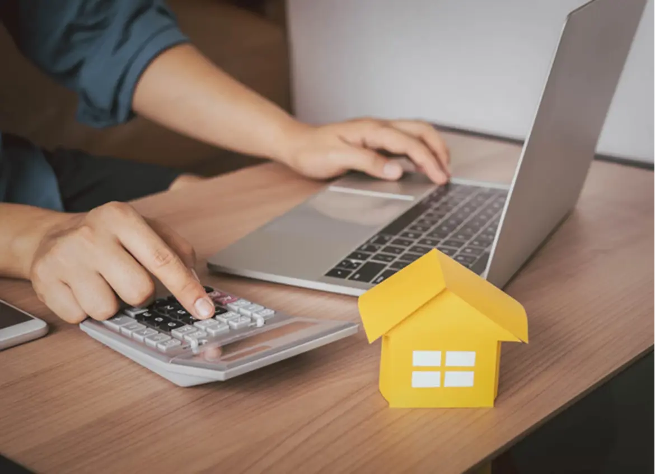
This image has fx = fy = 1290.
- Which one is closer to the lens, the calculator keypad or the laptop keyboard, in this image? Reply in plain English.
- Measured from the camera, the closer of the calculator keypad and the laptop keyboard is the calculator keypad.
- how far away is the calculator at pixel (211, 337) from the camera in this shot
Reply in plain English.
- The estimated depth of the calculator at pixel (211, 337) from the camera is 75.2 cm.
- Give me the depth of the yellow paper house. Reply in plain English.
- Relative to the camera, the yellow paper house sits at a depth of 70.0 cm.
- Tell me the distance from the camera to the point at (124, 48). Reply in plain English.
- The point at (124, 48) has a depth from the camera of 115.3 cm.
- The point at (178, 327) is how far from the camera? Reply in plain English.
- The distance from the camera to the point at (178, 327) comes out to 77.0 cm.
- What's the length of the vector from the calculator at pixel (211, 337) to the point at (110, 388)? Reply in plain English.
- The calculator at pixel (211, 337) and the point at (110, 388) sit about 6.5 cm from each other.
- What's the distance to the point at (110, 388) from the camera position? Reply in plain English.
- The point at (110, 388) sits 74.3 cm from the camera.
